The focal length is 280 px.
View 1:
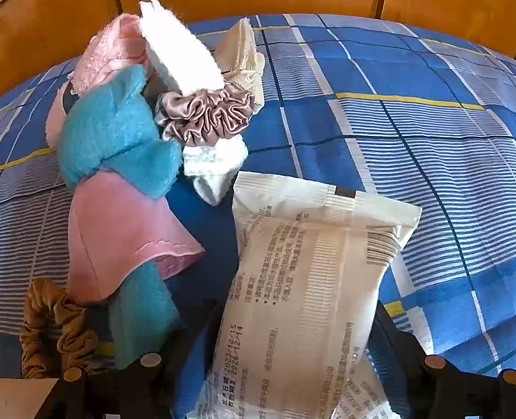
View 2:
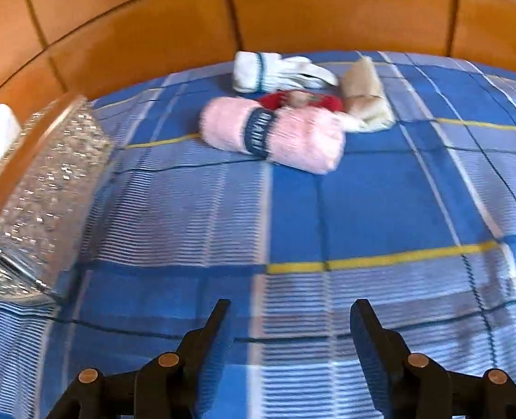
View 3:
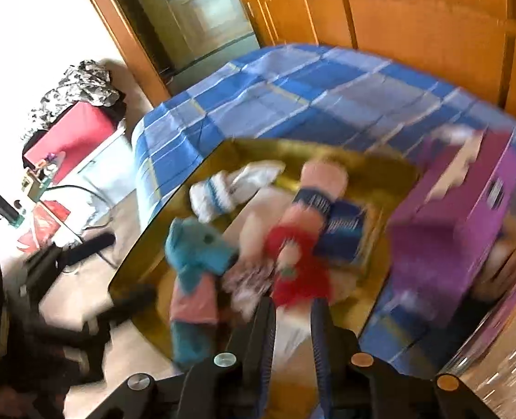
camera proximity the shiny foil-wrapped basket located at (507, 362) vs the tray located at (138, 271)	the shiny foil-wrapped basket
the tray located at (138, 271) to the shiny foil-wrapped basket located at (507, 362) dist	0.387 m
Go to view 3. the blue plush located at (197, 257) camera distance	0.262 m
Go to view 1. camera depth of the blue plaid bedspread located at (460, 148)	0.171 m
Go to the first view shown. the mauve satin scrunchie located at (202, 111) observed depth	0.122 m
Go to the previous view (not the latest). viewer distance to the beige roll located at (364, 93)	0.266 m
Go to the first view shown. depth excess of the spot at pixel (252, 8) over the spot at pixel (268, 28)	0.049 m
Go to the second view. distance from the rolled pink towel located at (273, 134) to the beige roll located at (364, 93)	0.129 m
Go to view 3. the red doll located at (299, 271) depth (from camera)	0.204 m
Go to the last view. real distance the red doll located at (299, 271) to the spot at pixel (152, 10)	3.532 m
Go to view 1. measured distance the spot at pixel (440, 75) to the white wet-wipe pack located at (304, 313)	0.295 m
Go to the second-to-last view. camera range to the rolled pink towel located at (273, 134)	0.215 m
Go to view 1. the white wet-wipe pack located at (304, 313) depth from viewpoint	0.084 m
